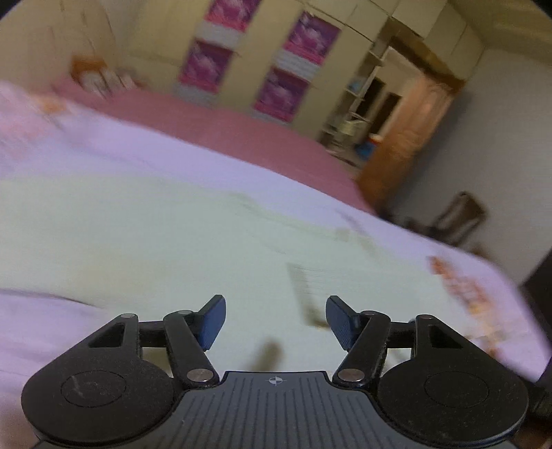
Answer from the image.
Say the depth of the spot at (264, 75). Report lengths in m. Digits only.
2.011
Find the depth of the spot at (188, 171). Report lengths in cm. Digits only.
28.2
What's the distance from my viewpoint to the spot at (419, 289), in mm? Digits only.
336
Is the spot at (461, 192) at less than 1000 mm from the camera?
no
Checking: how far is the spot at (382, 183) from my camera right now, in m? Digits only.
3.001
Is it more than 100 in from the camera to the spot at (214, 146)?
no
